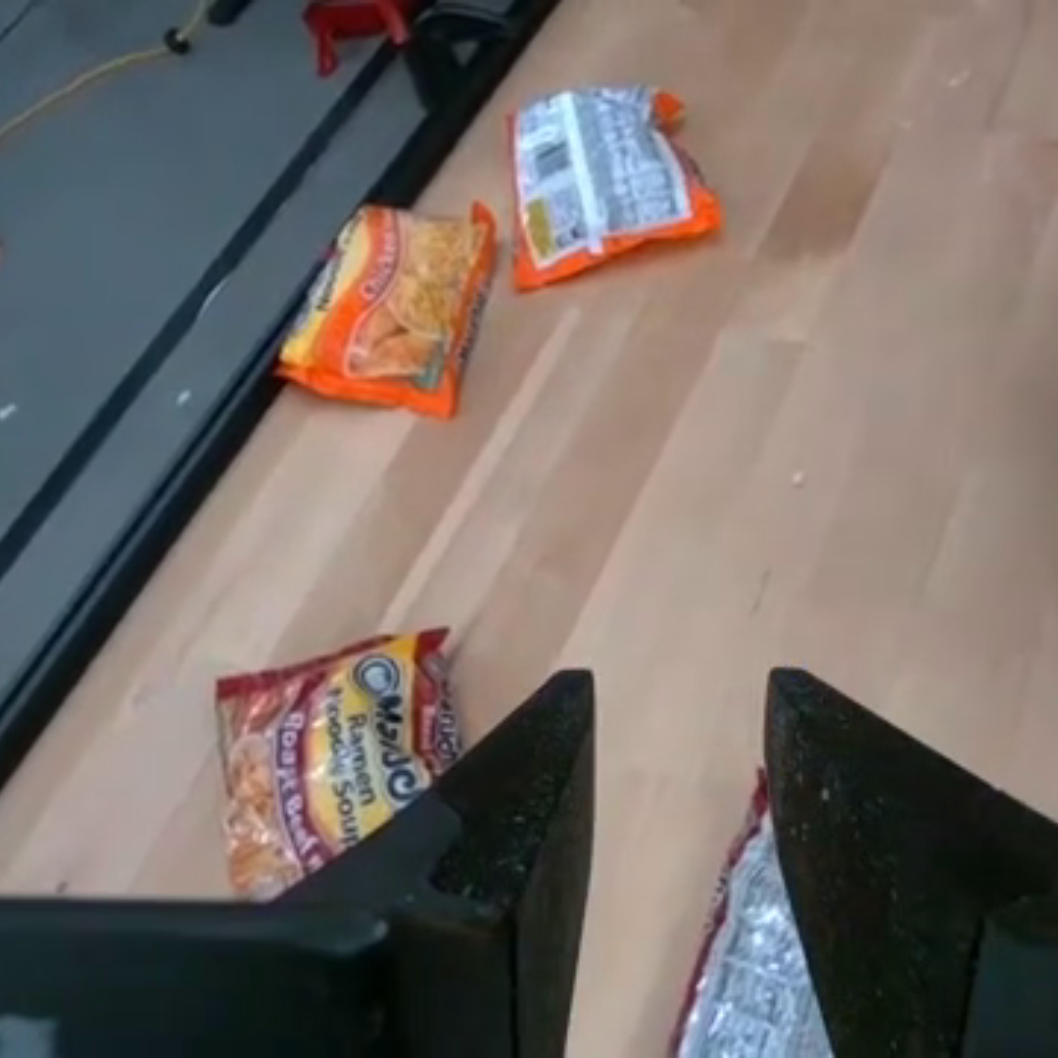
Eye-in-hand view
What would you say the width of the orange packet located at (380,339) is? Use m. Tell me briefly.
0.093m

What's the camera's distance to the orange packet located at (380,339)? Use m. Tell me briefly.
Estimated at 0.527m.

